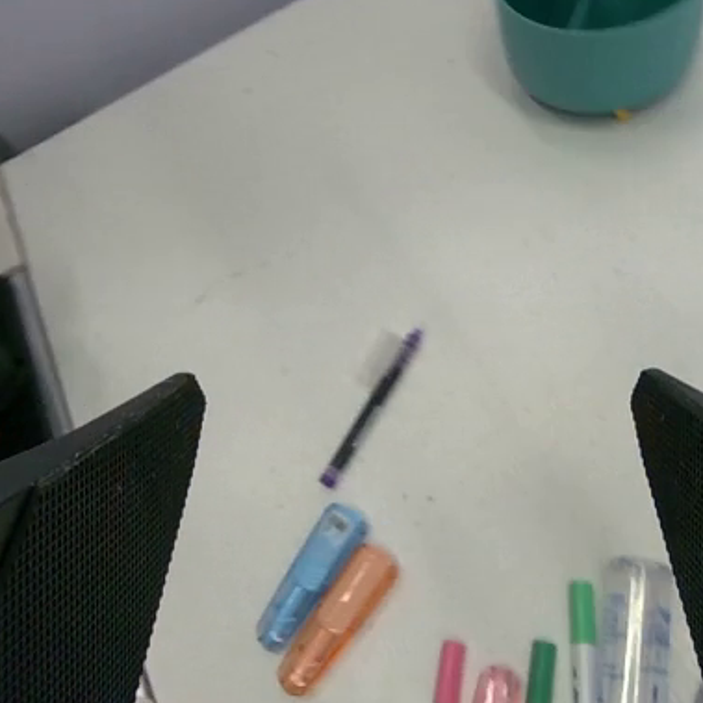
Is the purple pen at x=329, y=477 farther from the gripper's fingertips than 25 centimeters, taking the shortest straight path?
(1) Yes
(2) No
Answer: 1
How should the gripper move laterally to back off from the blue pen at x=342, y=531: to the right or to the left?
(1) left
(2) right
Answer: 2
